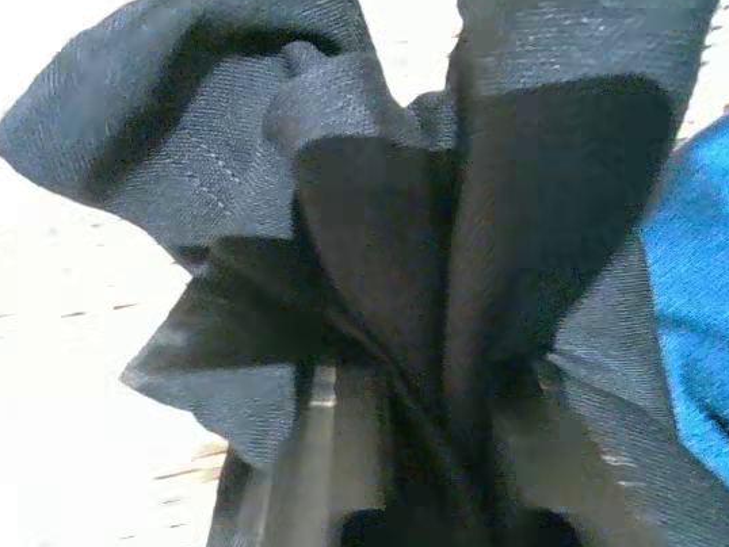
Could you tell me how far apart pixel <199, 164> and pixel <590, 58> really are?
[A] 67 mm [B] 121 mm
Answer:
A
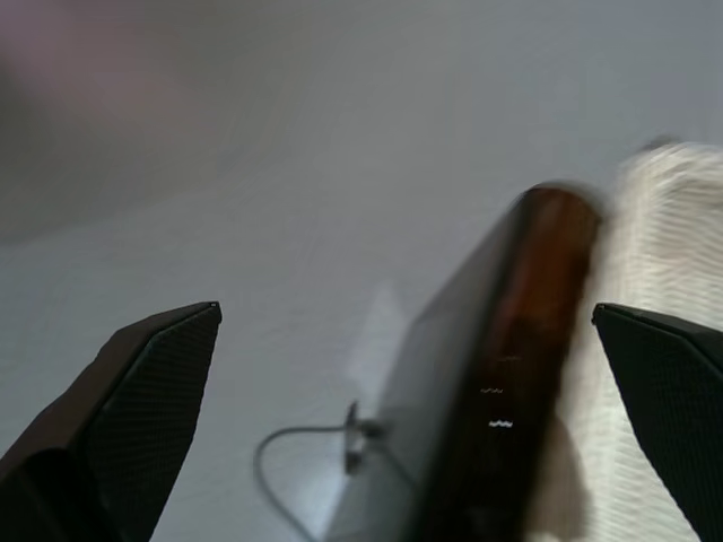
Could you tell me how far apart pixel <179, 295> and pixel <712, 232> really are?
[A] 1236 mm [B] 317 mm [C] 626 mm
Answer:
C
